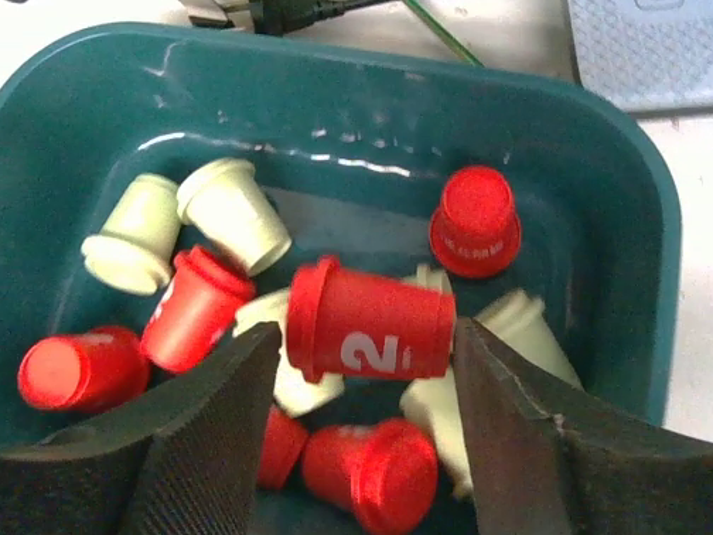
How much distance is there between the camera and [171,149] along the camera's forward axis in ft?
0.857

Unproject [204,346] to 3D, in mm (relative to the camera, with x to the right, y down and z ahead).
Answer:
(-59, 31, 218)

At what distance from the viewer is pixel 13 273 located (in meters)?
0.224

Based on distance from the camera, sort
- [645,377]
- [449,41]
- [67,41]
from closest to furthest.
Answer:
[645,377] → [67,41] → [449,41]

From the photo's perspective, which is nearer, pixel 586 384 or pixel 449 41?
pixel 586 384

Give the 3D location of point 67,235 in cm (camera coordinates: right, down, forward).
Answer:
(-12.9, -1.4, 24.8)

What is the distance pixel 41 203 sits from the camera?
0.233m

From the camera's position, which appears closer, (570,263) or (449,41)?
(570,263)

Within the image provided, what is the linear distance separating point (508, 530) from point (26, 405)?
0.195 m

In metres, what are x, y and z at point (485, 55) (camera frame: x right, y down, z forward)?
(0.061, -0.100, 0.262)

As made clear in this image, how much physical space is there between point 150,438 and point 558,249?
0.192 meters

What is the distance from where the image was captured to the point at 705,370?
0.697ft

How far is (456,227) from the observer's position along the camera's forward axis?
0.657 feet

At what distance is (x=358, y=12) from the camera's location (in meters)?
0.276

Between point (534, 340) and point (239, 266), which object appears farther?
point (239, 266)

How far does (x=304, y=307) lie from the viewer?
0.138m

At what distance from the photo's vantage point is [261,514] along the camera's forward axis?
17.8 centimetres

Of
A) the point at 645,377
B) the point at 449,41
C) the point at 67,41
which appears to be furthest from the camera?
the point at 449,41

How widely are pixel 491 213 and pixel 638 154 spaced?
0.050 meters

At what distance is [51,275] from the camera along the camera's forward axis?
0.796 feet

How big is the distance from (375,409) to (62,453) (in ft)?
0.537

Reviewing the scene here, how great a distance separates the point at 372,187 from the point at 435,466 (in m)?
0.120

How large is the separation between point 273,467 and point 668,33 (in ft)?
0.699
